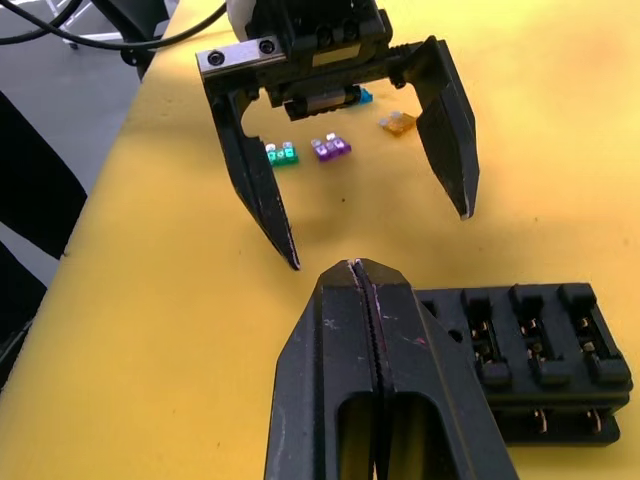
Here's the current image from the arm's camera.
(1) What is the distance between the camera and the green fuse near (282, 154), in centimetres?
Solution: 23.6 cm
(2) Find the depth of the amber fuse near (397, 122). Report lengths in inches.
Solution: 9.8 in
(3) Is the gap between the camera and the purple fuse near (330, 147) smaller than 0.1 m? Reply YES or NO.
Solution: NO
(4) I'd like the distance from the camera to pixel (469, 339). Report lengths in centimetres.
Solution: 13.4 cm
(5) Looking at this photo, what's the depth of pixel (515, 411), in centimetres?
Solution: 13.0 cm
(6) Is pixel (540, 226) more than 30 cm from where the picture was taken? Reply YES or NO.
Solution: NO
